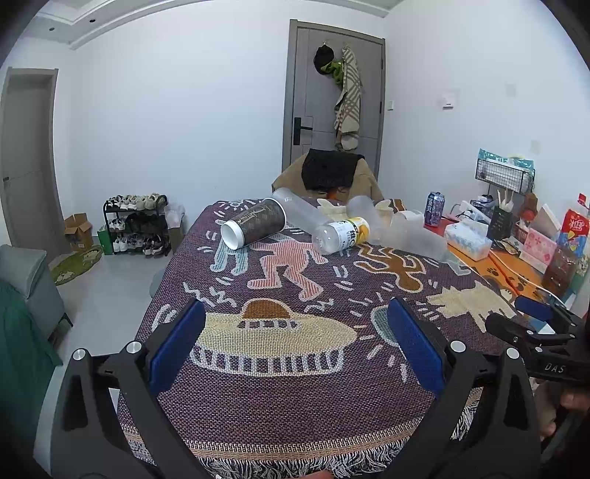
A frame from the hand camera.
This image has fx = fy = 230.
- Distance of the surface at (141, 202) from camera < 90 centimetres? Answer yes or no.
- No
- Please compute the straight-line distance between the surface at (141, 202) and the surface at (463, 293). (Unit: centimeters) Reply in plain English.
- 204 centimetres
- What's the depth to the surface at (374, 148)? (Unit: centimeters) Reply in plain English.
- The camera is 188 centimetres from the surface at (374, 148).
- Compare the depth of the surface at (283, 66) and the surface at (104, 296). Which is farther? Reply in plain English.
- The surface at (283, 66) is the more distant one.
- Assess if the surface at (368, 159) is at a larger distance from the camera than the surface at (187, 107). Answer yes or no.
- Yes
